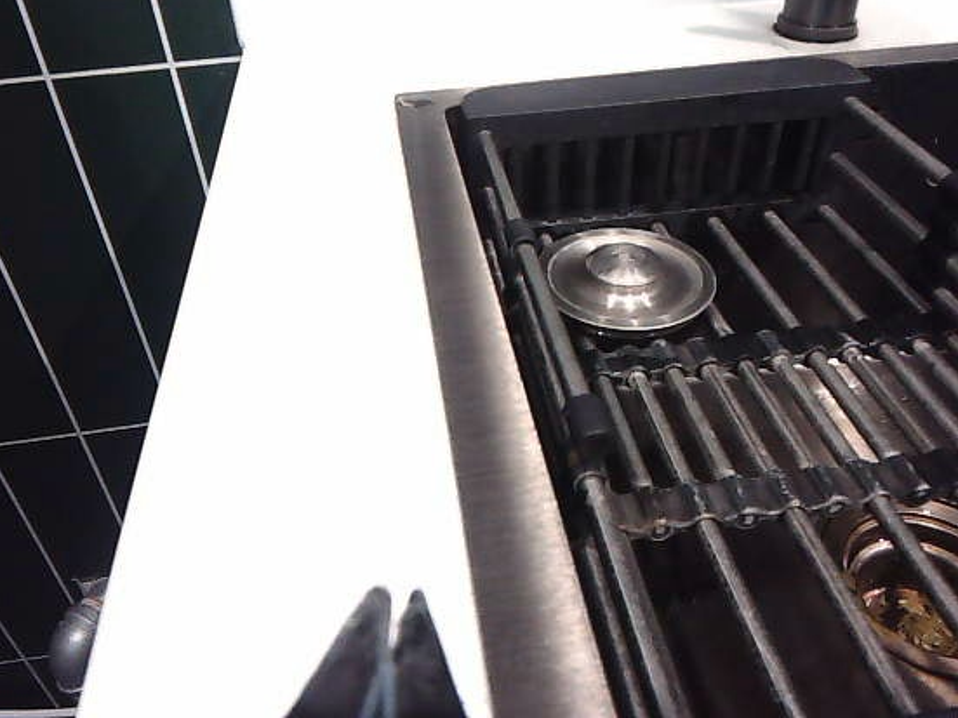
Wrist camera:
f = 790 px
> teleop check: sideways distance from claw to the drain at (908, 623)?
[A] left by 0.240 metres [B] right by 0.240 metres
B
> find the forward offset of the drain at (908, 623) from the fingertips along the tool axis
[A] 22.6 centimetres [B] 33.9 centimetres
A
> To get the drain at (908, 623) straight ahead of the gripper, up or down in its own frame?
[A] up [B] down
B
